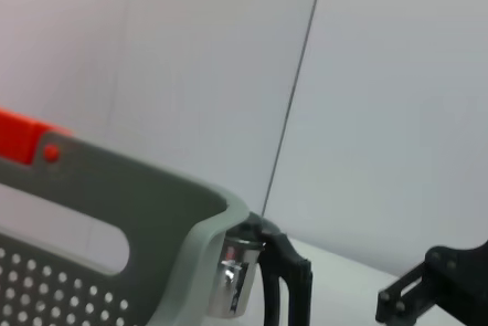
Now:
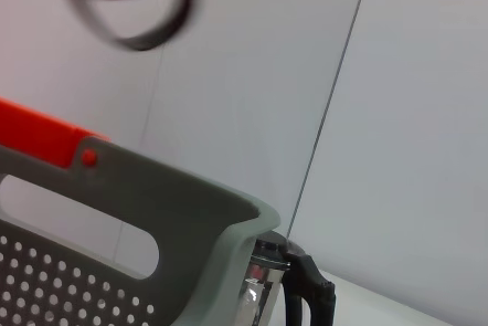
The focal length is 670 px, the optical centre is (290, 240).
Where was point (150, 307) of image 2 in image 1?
[124, 303]
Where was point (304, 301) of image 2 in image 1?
[281, 280]
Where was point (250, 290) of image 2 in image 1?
[226, 271]
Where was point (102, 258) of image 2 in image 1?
[71, 254]
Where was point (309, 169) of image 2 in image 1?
[282, 141]
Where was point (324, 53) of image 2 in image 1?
[290, 23]
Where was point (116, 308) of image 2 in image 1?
[90, 305]
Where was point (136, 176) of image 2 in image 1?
[101, 170]
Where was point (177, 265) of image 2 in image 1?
[148, 260]
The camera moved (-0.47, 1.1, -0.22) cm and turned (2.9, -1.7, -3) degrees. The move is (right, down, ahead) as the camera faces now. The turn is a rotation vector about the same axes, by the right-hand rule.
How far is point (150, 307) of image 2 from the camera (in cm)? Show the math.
Same point in image 1: (124, 303)
Lens distortion: small
With the camera's turn undone = (124, 303) rotated by (-2.9, 1.7, 3) degrees = (140, 329)
Shift in y = 329 - 307 = 22 px
Pixels from centre = 329 - 240 = 89 px
Depth = (focal length * move down - pixels from centre * move ahead) / shift = (670 * 1.1 - 89 * (-0.22)) / 22 = (737 - (-19.58)) / 22 = 756.58 / 22 = 34.4 cm
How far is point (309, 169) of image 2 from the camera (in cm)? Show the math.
Same point in image 1: (282, 141)
Lens distortion: small
With the camera's turn undone = (282, 141) rotated by (-2.9, 1.7, 3) degrees = (306, 176)
Shift in y = 176 - 169 = 7 px, too small to triangulate
Depth by eye ~ 96.4 cm
